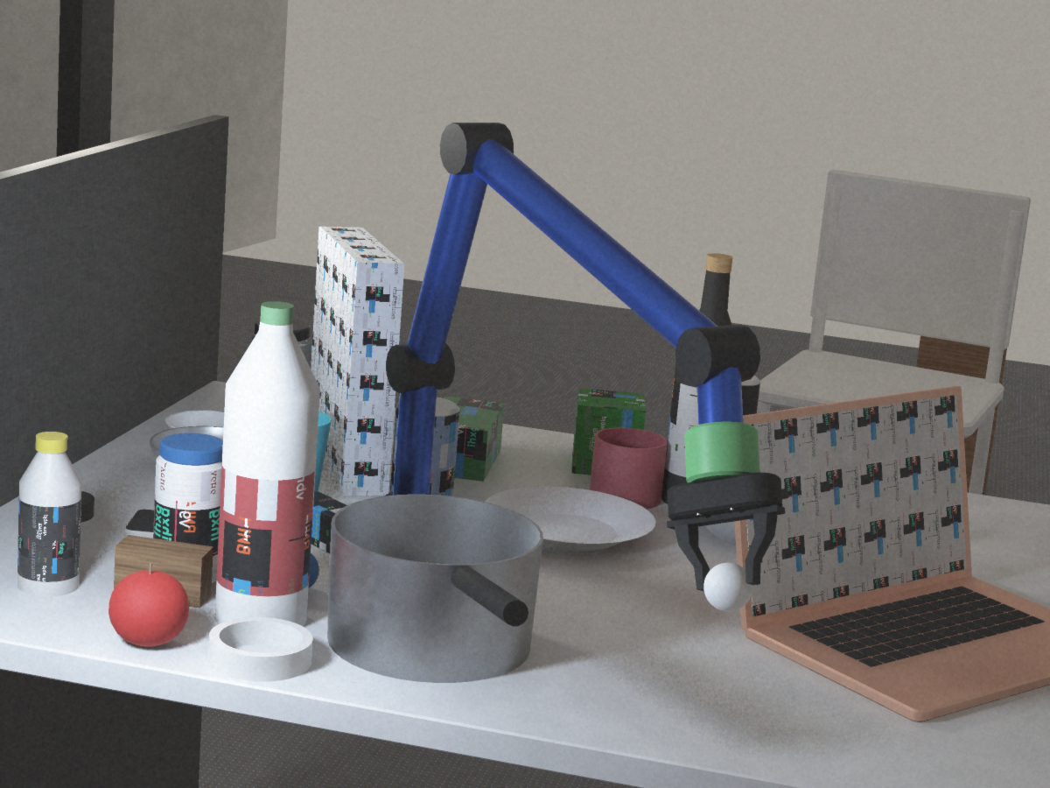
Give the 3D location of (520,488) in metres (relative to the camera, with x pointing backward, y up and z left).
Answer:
(-2.403, -0.113, 0.006)

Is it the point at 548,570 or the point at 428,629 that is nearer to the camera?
the point at 428,629

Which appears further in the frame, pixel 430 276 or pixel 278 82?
pixel 278 82

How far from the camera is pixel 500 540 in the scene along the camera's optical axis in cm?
196.7

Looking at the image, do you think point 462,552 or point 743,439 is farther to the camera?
point 462,552

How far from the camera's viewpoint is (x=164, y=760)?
2.774 meters

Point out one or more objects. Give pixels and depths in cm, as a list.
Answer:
- plate (577, 517): 230.3 cm
- ball (727, 587): 173.7 cm

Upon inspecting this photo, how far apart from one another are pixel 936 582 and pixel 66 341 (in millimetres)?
1010

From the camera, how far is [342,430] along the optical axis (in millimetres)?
2313

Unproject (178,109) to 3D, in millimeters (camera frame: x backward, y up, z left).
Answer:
(-6601, 936, 1144)

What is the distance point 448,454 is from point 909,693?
66.7cm

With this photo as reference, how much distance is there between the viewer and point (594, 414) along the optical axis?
245.8 centimetres

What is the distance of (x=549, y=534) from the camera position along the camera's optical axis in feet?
7.335

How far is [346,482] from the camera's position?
2.311 meters

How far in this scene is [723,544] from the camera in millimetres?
2266

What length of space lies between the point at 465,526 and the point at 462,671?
0.199 meters

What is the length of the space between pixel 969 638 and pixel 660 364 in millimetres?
4000

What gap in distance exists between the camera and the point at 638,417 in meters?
2.457
